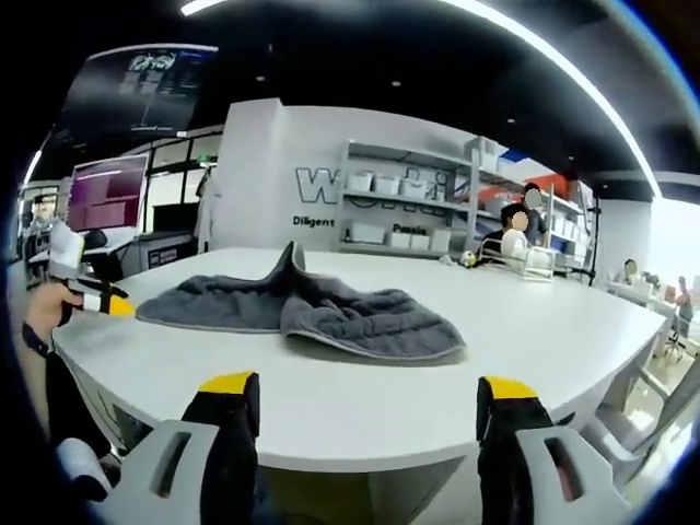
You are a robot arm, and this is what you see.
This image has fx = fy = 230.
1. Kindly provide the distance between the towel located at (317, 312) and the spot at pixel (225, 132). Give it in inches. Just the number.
128.3
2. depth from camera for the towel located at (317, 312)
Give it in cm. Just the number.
33.5
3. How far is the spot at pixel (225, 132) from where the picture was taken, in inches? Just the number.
89.3
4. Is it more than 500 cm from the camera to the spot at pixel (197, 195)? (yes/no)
No.
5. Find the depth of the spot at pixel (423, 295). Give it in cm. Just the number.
60.0
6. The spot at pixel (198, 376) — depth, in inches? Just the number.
7.5
